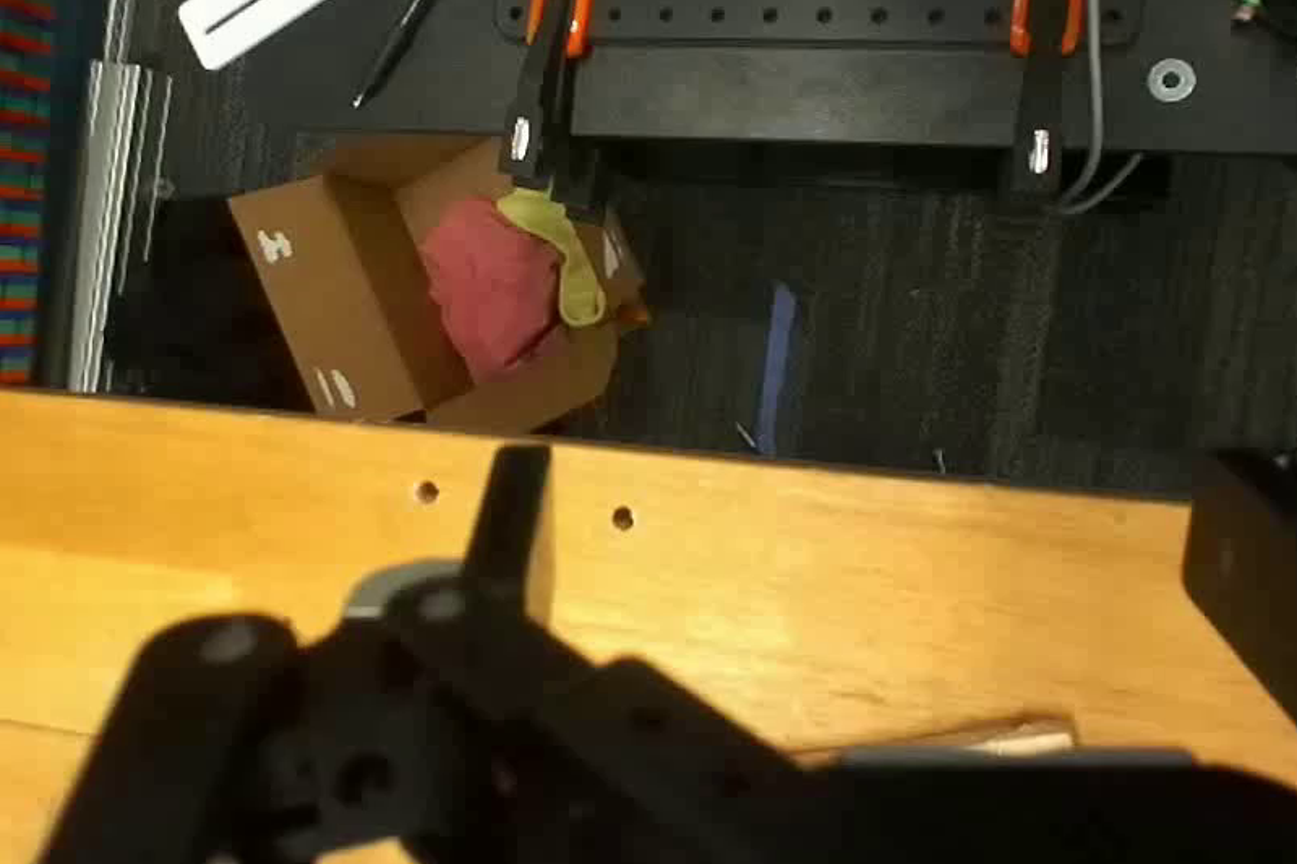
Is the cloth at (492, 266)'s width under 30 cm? Yes
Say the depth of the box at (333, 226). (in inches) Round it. 47 in
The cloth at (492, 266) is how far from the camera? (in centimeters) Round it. 130 cm
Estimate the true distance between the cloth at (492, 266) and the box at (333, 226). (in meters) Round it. 0.18 m
